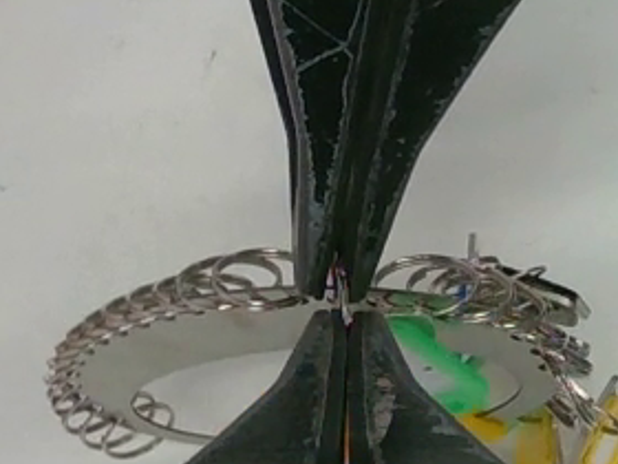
Seen from the camera, the point at column 261, row 297 lies at a depth of 17 centimeters.
Comparing how far the point at column 49, row 230 and the point at column 179, row 314 are from the camera, the nearer is the point at column 179, row 314.
The depth of the point at column 537, row 93 is 31 centimeters.
The point at column 535, row 396 appears at a camera distance of 21 centimeters.
In camera coordinates, the point at column 208, row 124 has a depth of 35 centimeters.
The image puts the point at column 20, row 288 at a depth of 35 centimeters.
